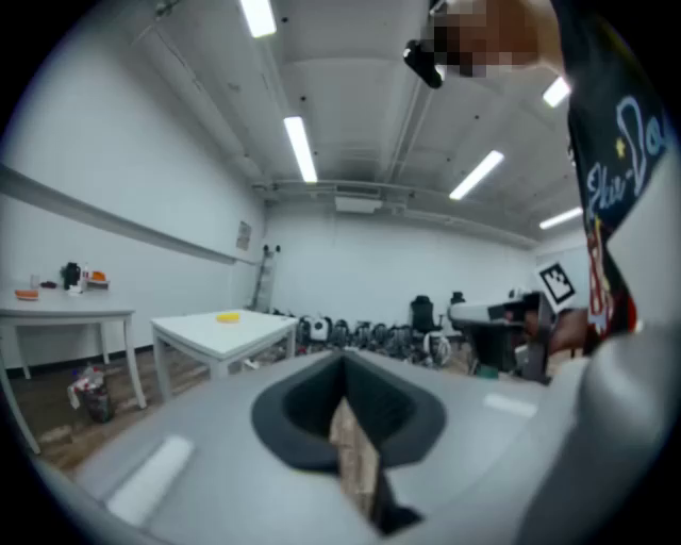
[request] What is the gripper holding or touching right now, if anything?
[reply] It seems to have a brown, wood-like piece between its dark jaws.
[request] Work out which of the spot at pixel [278, 243] and the spot at pixel [226, 293] is closer to the camera.
[reply] spot at pixel [226, 293]
[request] Which is further off, the spot at pixel [250, 278] or the spot near [228, 316]?
[reply] spot at pixel [250, 278]
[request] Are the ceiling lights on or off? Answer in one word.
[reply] On
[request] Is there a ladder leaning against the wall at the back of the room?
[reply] Yes, there is.
